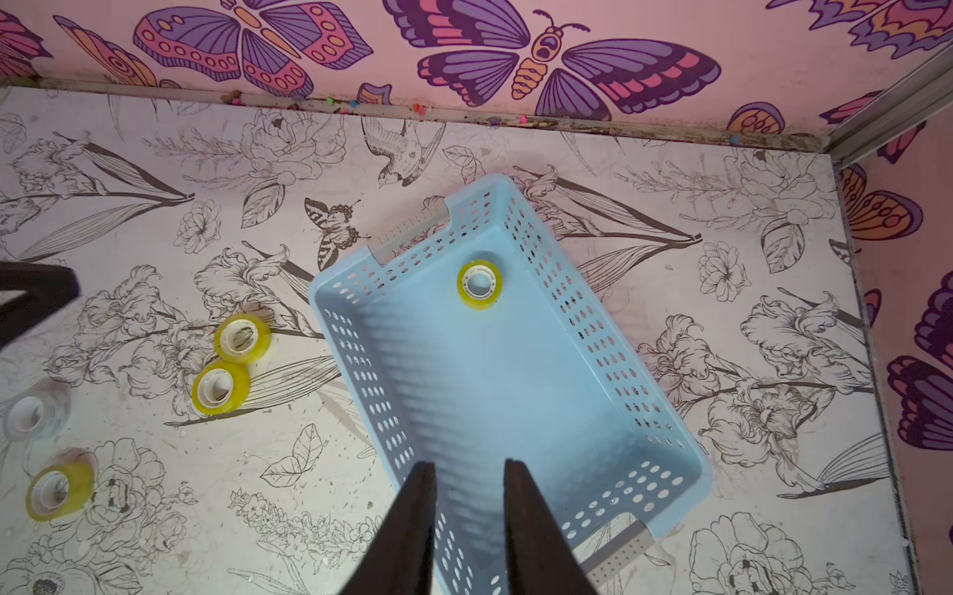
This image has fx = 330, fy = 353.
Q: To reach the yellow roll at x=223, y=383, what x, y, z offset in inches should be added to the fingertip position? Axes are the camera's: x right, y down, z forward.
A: [-10.3, 1.5, 10.3]
